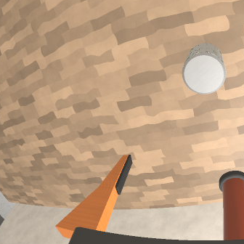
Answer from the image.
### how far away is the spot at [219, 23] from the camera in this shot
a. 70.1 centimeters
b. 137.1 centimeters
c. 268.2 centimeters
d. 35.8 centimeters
d.

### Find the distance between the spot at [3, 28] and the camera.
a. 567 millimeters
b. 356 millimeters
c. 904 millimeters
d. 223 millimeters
a.

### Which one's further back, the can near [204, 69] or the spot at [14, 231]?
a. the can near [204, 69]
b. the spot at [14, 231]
b.

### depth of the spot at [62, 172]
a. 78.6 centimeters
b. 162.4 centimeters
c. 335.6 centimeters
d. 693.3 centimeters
a.

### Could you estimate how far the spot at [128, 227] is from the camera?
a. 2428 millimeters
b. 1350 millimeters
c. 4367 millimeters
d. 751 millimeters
d.

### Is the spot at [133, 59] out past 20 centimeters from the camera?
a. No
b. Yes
b.

